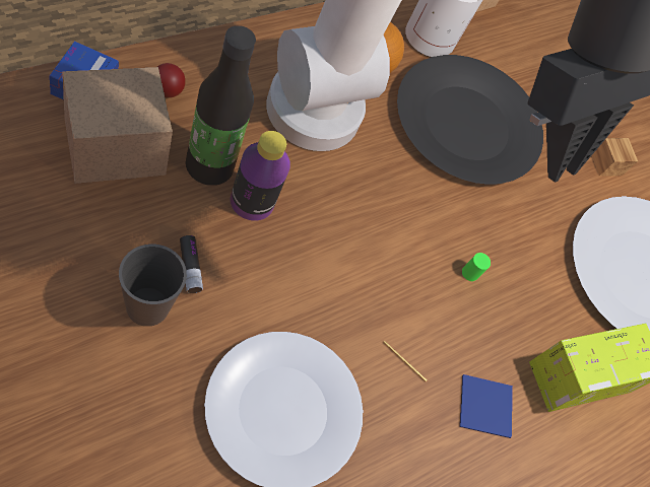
What distance separates the spot at <46, 268> from the camera? (Unit: inches)
The depth is 33.6 in.
What's the range from the camera to the ball at <172, 79>? (Unit: inches)
It's 37.9 in away.
Camera distance of the box at <116, 124>? (Unit: inches)
Around 33.5 in.
